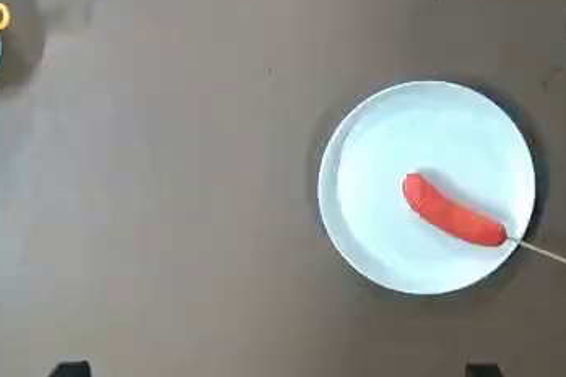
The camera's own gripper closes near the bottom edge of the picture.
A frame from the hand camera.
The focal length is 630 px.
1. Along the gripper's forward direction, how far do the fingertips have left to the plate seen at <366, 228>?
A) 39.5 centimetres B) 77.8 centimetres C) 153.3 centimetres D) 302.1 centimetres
A
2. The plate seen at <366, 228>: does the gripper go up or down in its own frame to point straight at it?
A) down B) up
A
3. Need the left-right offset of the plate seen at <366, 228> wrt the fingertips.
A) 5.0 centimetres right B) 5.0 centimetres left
A
